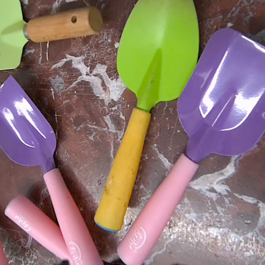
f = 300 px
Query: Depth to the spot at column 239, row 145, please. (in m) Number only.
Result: 0.241
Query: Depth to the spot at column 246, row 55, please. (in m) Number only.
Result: 0.223
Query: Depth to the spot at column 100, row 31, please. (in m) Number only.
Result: 0.280
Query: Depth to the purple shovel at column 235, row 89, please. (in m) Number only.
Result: 0.233
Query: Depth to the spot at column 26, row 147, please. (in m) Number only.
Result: 0.318
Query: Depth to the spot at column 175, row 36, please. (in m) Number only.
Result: 0.249
